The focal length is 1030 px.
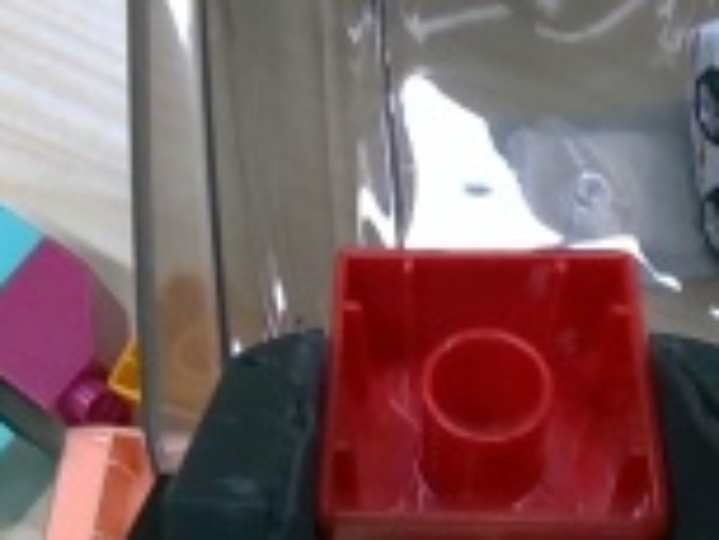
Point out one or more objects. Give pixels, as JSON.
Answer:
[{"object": "red square plastic building block", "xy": [486, 420]}]

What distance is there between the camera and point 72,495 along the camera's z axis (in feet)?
0.739

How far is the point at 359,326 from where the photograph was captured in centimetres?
10.4

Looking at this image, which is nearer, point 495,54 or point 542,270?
point 542,270

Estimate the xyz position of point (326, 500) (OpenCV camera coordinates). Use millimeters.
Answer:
(-3, 20, 87)

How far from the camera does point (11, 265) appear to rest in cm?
23.6

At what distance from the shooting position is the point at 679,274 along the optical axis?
0.252 meters

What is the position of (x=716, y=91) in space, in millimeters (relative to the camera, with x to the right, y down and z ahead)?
(77, -38, 219)

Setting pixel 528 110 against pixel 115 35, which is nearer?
pixel 528 110

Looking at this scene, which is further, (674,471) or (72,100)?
(72,100)

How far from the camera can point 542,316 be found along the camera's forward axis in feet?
0.347

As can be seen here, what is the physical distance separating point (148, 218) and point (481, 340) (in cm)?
5.1

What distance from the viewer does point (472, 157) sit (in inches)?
10.68

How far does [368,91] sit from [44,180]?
0.298ft

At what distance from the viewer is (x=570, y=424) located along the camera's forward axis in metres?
0.100

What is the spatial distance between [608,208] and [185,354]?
0.181 metres

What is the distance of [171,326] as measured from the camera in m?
0.102

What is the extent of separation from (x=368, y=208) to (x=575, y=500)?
0.180 meters
